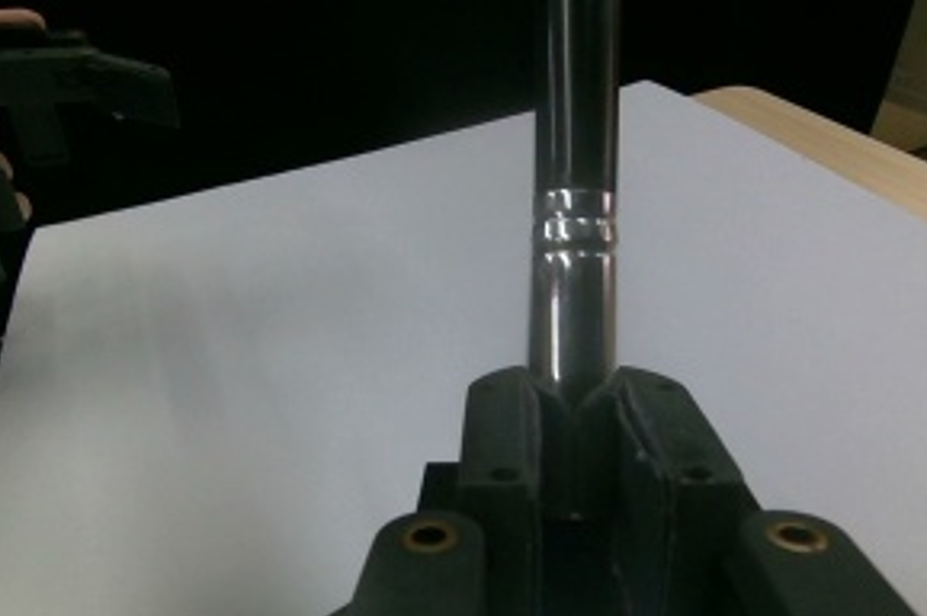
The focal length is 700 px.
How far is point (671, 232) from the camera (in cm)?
41.0
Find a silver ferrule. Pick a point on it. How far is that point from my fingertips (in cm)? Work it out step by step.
Where the fingertips would meet: at (564, 422), depth ≈ 11.2 cm
Silver ferrule: at (572, 222), depth ≈ 8.0 cm
Ahead = object depth - fingertip depth = 8.0 - 11.2 = -3.2 cm
Right of the fingertips ≈ -0.2 cm
Down from the fingertips ≈ -2.5 cm
Straight-line distance = √(ahead² + right² + down²) = √((-3.2)² + (-0.2)² + (-2.5)²) = 4.1 cm
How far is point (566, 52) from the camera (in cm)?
8.0
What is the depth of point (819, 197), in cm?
42.6
